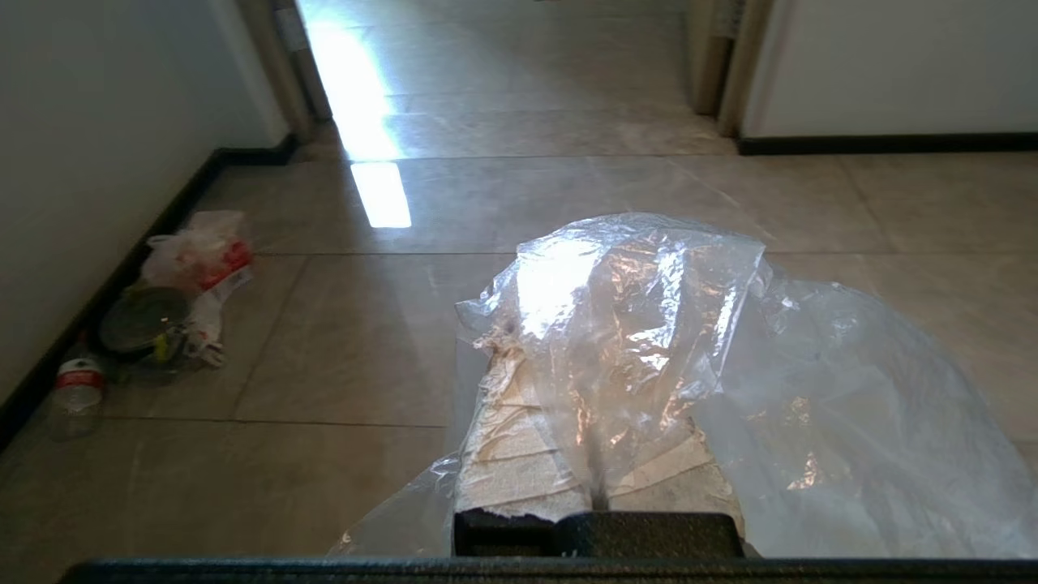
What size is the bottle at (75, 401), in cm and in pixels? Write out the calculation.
Real span ~ 18.5 cm
Endpoints: (71, 438), (85, 335)
Span in pixels = sqrt((85 - 71)**2 + (438 - 335)**2) = 104 px
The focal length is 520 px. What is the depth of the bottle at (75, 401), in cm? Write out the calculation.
Depth = focal length * real span / span in pixels = 520 * 18.5 / 104 = 92.5 cm
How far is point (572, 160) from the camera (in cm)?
134.5
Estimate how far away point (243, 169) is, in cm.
140.8
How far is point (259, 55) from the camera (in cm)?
127.8
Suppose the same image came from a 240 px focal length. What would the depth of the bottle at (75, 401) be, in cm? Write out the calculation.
Depth = focal length * real span / span in pixels = 240 * 18.5 / 104 = 42.7 cm
